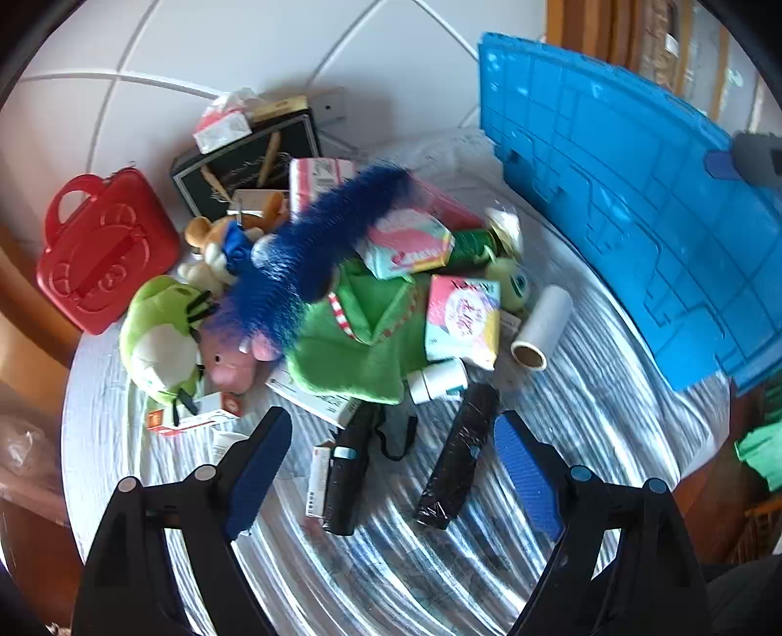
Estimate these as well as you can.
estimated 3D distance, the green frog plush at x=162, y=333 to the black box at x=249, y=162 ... 0.360 metres
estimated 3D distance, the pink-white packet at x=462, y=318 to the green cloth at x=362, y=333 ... 0.101 metres
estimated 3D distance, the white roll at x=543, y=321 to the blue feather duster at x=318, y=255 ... 0.247 metres
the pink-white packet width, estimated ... 0.077 metres
